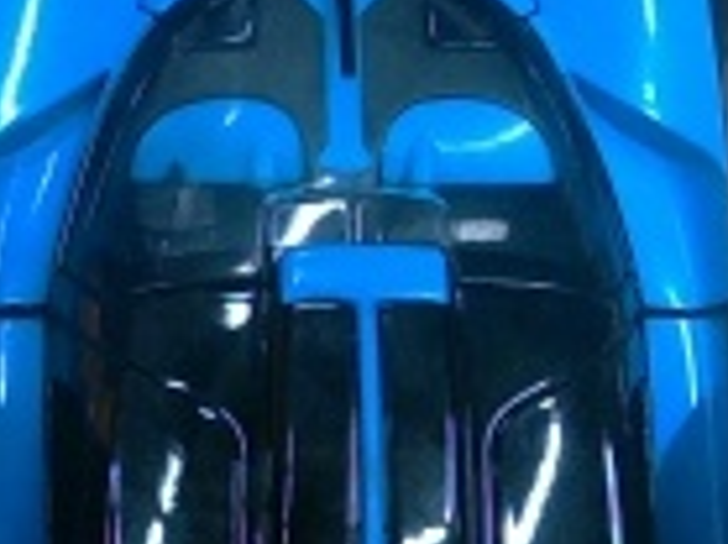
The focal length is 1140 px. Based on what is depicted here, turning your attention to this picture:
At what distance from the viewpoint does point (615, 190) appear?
8.9 centimetres

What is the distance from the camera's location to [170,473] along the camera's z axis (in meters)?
0.077

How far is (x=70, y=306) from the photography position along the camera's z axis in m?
0.082

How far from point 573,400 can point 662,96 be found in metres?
0.025

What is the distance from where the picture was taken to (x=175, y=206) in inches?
3.26

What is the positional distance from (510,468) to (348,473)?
0.039ft

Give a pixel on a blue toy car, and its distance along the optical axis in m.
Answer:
(348, 332), 0.078 m

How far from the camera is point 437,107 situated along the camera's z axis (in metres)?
0.088

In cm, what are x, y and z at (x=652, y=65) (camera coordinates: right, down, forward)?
(2.1, -1.6, 9.1)

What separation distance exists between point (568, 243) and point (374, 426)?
2.1 cm

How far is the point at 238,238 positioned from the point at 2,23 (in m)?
0.026

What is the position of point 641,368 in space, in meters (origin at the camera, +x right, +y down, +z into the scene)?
(0.020, 0.007, 0.086)

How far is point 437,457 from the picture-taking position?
78mm

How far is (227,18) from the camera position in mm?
88

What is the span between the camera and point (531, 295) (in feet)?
0.276
